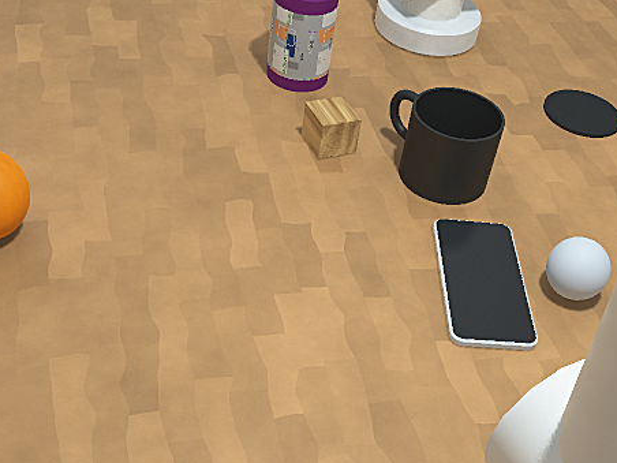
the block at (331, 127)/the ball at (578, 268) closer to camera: ball
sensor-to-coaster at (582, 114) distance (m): 1.06
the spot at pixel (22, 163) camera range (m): 0.89
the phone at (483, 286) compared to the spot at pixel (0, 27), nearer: phone at (483, 286)
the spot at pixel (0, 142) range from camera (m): 0.90
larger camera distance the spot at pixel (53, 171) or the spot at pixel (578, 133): spot at pixel (578, 133)
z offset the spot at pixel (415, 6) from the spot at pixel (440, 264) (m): 0.29
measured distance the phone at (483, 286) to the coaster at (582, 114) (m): 0.35
